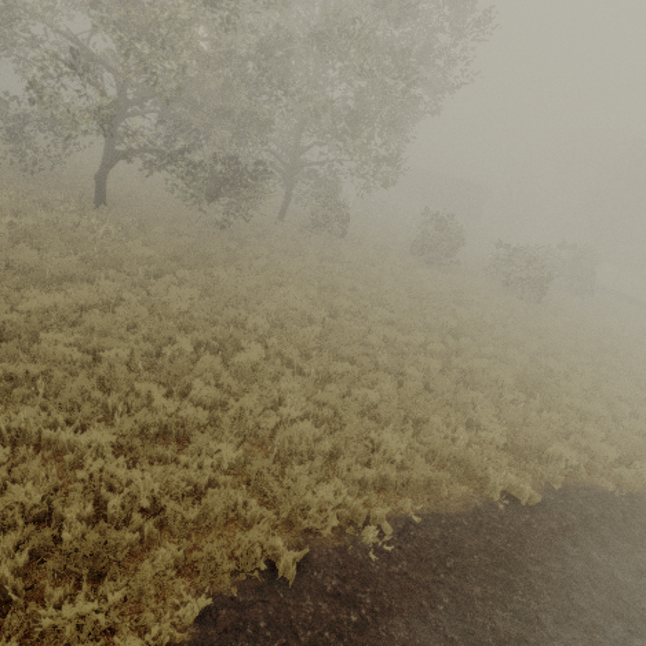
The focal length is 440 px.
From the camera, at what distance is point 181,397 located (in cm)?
795

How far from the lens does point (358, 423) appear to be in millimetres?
7704

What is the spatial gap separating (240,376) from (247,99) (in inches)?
492

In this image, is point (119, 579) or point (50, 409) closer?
point (119, 579)

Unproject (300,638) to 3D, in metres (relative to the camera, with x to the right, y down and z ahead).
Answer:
(-0.24, 3.47, 4.88)

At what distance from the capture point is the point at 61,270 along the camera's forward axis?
10930 mm

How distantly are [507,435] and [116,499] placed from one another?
24.5 feet

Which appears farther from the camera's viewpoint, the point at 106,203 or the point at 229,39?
the point at 106,203

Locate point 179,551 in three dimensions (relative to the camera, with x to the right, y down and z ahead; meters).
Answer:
(-1.65, 2.64, 5.13)

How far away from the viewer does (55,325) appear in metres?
8.40

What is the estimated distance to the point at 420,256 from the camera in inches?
1051

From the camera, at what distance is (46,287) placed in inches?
410

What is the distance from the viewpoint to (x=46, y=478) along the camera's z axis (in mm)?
5538

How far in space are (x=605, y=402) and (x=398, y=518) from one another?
9.22 m

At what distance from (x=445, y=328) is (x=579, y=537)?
8.68 m

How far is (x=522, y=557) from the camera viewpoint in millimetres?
6865

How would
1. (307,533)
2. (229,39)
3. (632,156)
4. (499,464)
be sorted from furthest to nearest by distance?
(632,156), (229,39), (499,464), (307,533)

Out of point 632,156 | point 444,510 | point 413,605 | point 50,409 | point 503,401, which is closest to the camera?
point 413,605

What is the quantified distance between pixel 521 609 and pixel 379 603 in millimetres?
2100

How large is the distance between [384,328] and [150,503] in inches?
360

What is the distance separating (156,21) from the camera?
1135 cm

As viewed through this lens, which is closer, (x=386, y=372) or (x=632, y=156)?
(x=386, y=372)

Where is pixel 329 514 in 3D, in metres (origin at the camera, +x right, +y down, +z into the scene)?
(0.10, 2.60, 6.00)
